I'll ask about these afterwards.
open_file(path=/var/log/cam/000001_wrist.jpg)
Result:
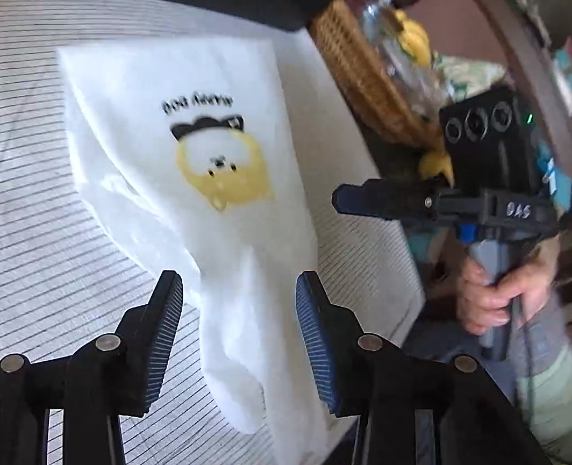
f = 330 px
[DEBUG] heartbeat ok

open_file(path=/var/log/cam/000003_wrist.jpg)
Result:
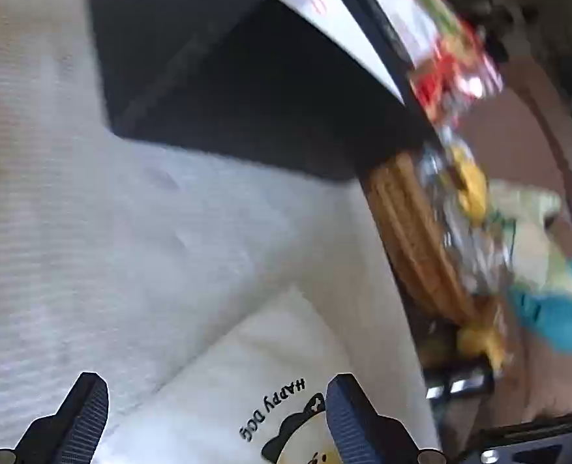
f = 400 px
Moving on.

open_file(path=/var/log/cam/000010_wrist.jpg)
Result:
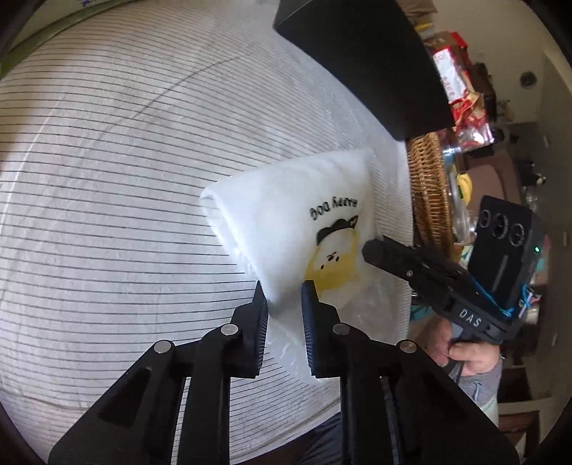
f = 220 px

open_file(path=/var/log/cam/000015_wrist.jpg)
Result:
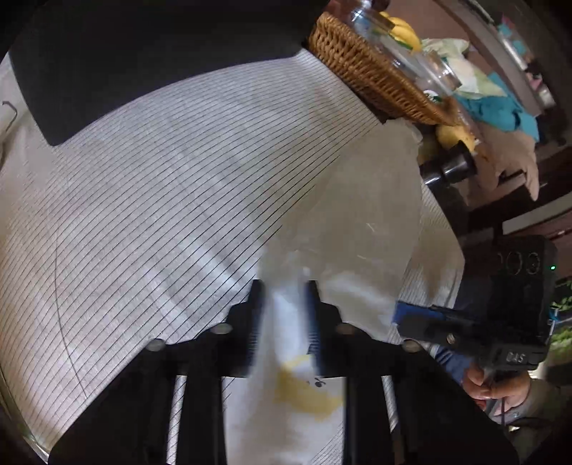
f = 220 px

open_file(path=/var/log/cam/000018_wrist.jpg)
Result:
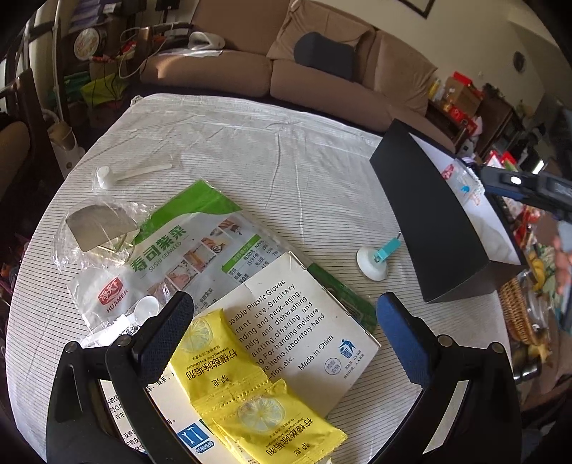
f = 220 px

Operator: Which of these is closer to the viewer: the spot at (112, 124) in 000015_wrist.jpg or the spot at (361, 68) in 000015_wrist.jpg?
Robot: the spot at (112, 124) in 000015_wrist.jpg
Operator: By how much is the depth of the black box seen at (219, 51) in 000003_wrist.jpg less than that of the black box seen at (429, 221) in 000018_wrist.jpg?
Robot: 11.7 centimetres
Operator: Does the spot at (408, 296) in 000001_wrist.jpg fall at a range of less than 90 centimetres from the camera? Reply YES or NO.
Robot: YES
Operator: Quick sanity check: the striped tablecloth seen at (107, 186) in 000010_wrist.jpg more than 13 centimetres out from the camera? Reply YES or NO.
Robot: NO
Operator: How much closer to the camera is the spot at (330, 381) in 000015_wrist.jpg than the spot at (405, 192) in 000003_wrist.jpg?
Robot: 27.6 centimetres
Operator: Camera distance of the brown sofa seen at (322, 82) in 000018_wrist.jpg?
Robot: 86.1 centimetres
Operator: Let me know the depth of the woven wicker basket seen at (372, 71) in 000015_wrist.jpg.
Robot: 19.3 centimetres
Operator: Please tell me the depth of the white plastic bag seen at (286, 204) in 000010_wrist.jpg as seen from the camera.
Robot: 11.8 centimetres
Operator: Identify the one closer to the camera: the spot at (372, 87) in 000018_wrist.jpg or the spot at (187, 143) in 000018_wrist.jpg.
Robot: the spot at (187, 143) in 000018_wrist.jpg
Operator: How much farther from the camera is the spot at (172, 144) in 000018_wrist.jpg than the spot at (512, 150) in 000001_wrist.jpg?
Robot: 11.8 centimetres
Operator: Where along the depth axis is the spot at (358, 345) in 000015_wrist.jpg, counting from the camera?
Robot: 7.1 centimetres
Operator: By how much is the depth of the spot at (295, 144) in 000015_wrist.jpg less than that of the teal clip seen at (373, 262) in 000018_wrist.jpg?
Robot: 8.3 centimetres
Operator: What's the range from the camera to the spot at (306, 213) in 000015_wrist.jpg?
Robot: 16.0 centimetres
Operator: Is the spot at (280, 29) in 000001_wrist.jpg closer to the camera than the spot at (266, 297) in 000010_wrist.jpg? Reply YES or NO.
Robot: NO
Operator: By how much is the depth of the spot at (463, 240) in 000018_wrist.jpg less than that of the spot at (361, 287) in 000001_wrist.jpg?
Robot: 9.3 centimetres
